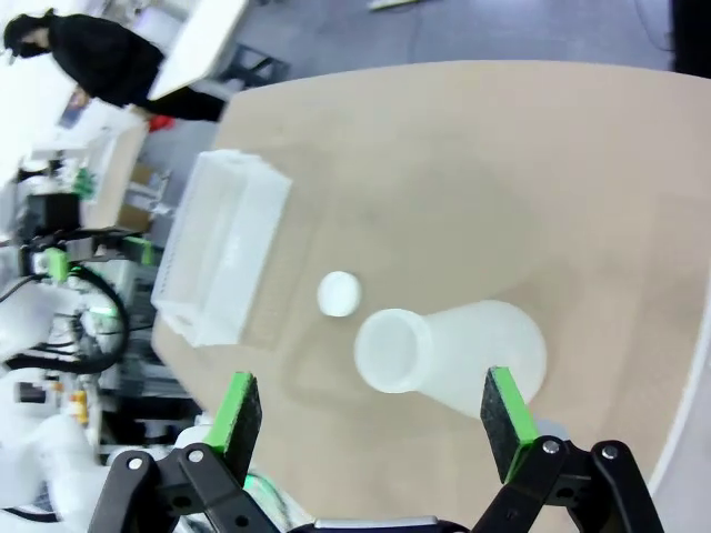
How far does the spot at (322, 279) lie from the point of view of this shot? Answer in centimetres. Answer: 50.4 centimetres
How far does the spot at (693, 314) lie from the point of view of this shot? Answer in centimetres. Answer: 23.8 centimetres
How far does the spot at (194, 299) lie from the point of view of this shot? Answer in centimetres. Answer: 69.4 centimetres
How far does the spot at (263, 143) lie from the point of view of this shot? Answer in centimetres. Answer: 66.5 centimetres
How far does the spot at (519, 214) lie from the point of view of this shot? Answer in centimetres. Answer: 35.7 centimetres
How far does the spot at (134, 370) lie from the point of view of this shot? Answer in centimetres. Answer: 172.1 centimetres
